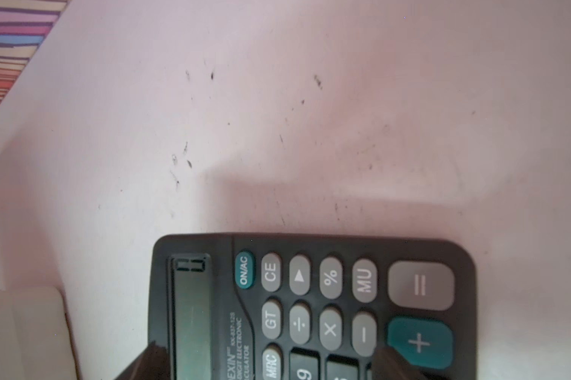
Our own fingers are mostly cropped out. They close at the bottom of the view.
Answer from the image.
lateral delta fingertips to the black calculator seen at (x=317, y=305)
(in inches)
0.7 right

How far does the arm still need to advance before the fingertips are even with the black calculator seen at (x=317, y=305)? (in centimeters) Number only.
1.9

